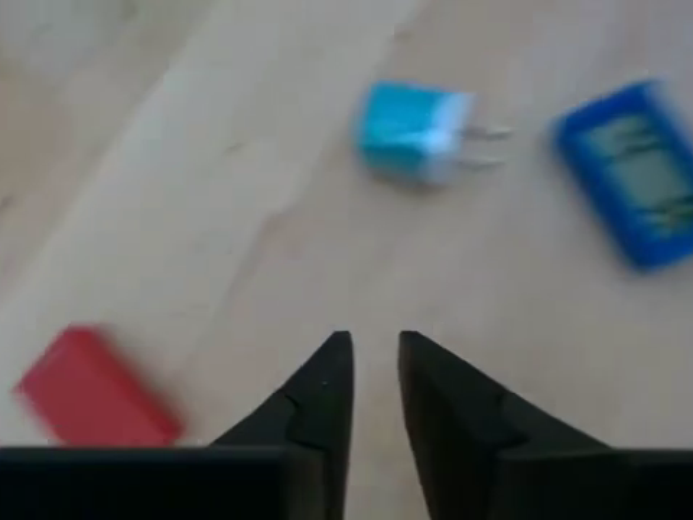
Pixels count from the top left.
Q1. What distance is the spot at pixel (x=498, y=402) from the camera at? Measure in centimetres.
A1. 7.1 cm.

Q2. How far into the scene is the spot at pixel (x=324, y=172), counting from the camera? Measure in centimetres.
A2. 20.1 cm.

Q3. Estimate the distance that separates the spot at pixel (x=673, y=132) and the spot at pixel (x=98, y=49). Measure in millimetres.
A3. 257 mm.

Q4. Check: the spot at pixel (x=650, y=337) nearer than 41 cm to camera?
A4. Yep.

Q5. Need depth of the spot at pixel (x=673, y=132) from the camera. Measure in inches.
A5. 6.6 in.

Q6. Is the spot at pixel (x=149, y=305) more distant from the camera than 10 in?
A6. Nope.

